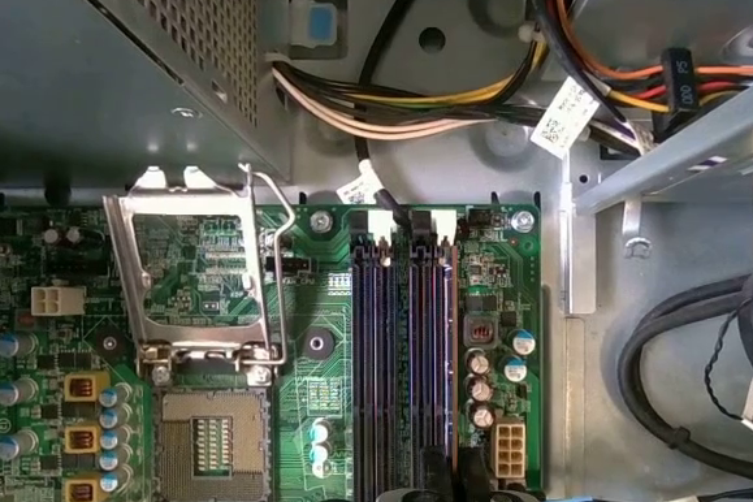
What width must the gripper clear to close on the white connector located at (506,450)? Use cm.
1.2 centimetres
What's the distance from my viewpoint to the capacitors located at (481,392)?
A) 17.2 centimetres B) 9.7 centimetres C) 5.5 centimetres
A
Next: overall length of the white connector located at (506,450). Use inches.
0.8 inches
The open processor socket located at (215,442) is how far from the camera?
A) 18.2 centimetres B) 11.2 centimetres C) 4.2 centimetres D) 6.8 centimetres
A
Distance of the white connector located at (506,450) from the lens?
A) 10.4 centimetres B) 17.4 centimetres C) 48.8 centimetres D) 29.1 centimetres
B
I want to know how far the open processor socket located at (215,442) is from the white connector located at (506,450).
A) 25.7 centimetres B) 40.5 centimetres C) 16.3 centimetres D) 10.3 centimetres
D
